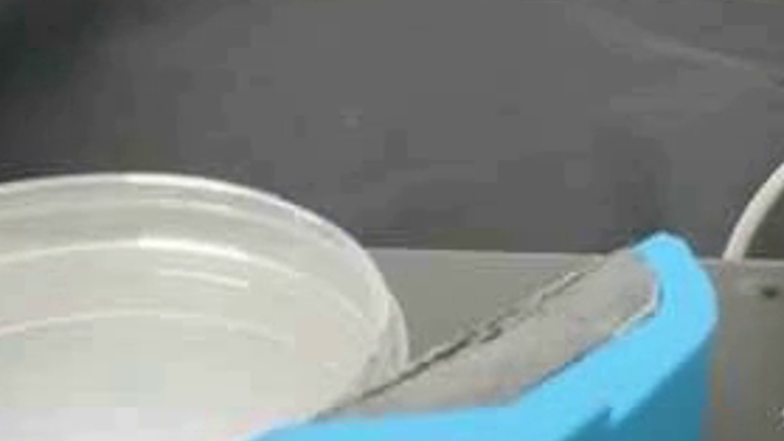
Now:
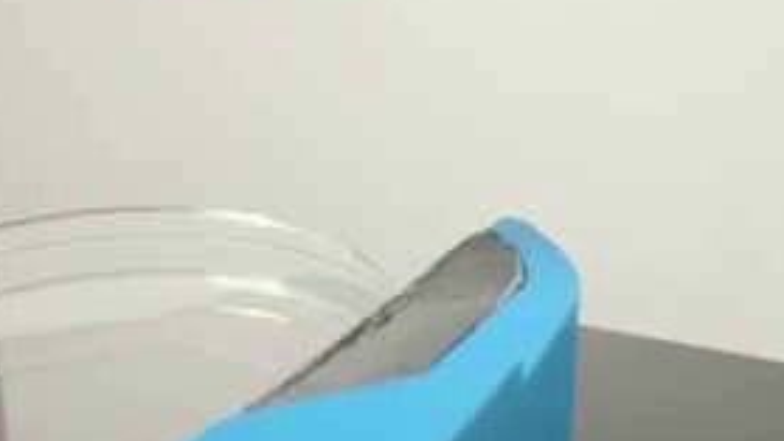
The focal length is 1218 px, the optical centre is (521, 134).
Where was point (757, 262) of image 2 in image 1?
out of view
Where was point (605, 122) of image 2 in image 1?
out of view
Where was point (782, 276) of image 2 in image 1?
out of view
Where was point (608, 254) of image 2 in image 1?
out of view
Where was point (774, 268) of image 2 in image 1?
out of view
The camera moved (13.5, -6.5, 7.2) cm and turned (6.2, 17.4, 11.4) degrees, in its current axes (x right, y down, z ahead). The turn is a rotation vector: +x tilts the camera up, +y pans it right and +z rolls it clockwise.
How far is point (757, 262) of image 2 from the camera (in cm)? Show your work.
In image 1: out of view, so can't triangulate
Depth: about 37.7 cm
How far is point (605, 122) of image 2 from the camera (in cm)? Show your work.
In image 1: out of view, so can't triangulate
Depth: about 40.6 cm
